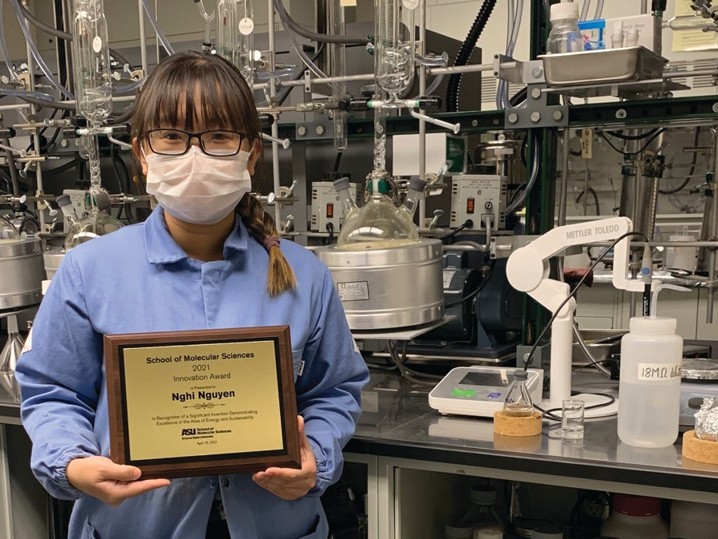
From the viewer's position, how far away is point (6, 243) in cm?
202

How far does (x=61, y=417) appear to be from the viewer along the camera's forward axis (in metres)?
1.08

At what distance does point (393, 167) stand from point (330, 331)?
0.89 m

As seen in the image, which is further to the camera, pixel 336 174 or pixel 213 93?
pixel 336 174

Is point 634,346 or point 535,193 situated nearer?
point 634,346

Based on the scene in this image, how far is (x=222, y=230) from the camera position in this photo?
121 cm

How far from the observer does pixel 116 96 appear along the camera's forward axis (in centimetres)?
221

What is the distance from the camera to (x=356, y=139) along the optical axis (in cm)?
227

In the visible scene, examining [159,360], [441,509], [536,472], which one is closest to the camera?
[159,360]

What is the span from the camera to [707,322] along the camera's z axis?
3.75 metres

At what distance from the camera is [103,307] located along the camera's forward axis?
111cm

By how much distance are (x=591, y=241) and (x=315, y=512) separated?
29.9 inches

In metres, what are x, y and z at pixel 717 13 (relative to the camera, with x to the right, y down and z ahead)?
(0.86, -0.62, 1.80)

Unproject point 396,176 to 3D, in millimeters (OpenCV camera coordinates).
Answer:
(102, -253, 1992)

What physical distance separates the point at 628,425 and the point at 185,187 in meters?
0.91

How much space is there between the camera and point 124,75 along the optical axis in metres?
2.20

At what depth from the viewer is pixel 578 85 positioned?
62.2 inches

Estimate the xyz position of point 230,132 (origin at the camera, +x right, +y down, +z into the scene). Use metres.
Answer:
(-0.20, -0.21, 1.13)

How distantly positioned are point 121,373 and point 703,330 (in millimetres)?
3577

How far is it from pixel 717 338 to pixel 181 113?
3.58 m

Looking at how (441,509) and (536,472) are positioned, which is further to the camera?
(441,509)

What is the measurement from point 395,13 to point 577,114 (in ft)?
1.86

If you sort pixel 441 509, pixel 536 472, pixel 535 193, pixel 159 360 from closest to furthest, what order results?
1. pixel 159 360
2. pixel 536 472
3. pixel 441 509
4. pixel 535 193
